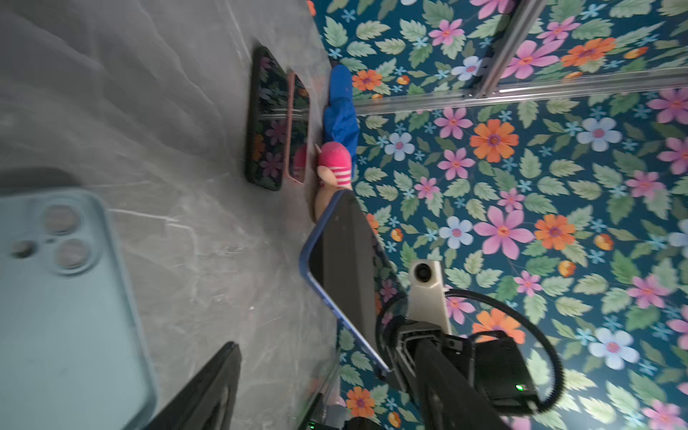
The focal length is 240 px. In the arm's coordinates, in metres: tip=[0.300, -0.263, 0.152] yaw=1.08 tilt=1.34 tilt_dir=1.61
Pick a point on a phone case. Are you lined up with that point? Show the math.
Phone case: at (75, 368)
Where the gripper would land if it went straight down: (78, 322)
Error right in the image ≈ 0.000 m
Error up in the image ≈ -0.023 m
Image right, in the arm's axes = (cos(yaw), sin(yaw)) = (cos(1.08), sin(1.08)) = (0.471, 0.882)
Image up, in the arm's axes = (-sin(yaw), cos(yaw)) = (-0.882, 0.471)
Move = error right × image right + error up × image up = 0.000 × (0.471, 0.882) + (-0.023) × (-0.882, 0.471) = (0.020, -0.011) m
New position = tip + move = (0.300, -0.263) + (0.020, -0.011) = (0.320, -0.274) m
Distance to move = √(0.020² + (-0.011)²) = 0.023 m
Lined up (within 0.02 m)? 0.023 ≥ 0.02, so no
